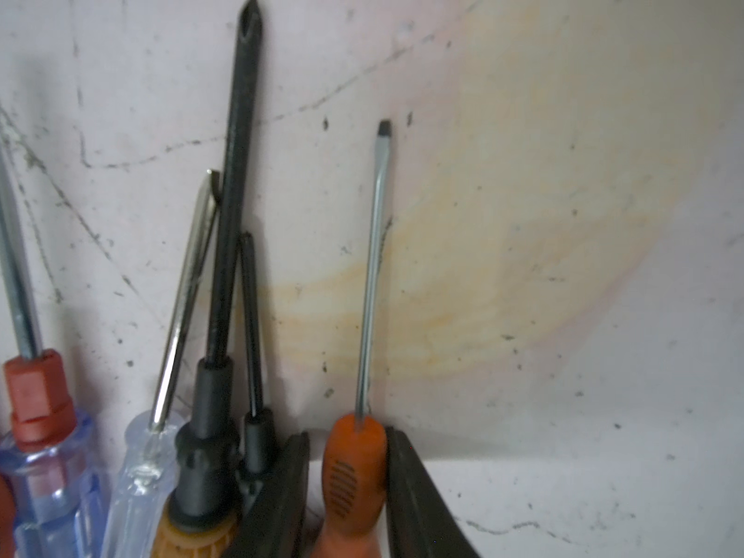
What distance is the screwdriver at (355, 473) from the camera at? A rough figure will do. Approx. 3 inches.
